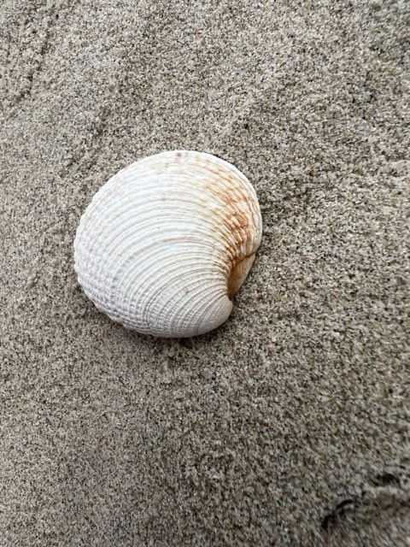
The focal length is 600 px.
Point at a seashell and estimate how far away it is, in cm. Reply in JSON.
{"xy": [168, 243], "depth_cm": 13.3}
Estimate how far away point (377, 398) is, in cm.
12.5
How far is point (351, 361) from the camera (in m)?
0.128
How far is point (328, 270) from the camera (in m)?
0.132
